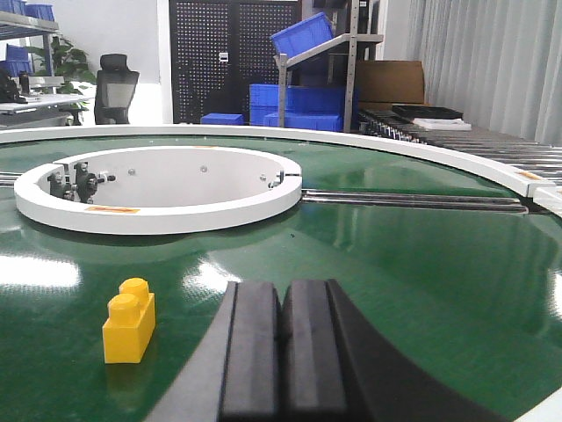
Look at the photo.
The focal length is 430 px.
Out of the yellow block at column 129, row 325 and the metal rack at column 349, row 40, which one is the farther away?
The metal rack.
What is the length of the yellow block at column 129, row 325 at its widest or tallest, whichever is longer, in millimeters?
About 78 mm.
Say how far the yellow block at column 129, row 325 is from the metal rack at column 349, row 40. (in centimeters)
About 229.4 cm.
